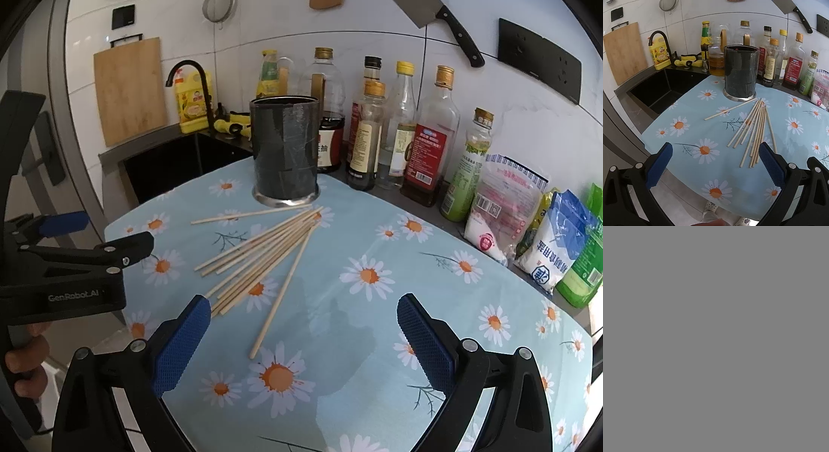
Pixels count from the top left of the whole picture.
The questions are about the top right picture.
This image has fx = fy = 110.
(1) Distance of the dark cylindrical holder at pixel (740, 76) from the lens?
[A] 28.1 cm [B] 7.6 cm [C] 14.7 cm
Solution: [A] 28.1 cm
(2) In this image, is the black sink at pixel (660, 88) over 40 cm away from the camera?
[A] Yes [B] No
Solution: [A] Yes
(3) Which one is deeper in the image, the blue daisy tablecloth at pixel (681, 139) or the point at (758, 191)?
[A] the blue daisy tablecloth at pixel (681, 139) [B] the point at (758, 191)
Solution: [A] the blue daisy tablecloth at pixel (681, 139)
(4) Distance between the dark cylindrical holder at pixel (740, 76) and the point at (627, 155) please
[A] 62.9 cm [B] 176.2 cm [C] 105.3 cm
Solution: [C] 105.3 cm
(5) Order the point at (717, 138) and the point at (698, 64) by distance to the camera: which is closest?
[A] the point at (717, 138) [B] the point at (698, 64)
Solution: [A] the point at (717, 138)
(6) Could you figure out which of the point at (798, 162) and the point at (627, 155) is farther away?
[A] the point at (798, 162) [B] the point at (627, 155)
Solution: [B] the point at (627, 155)
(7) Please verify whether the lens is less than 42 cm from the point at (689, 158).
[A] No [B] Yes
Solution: [B] Yes
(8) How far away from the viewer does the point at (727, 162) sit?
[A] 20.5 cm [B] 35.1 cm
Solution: [A] 20.5 cm
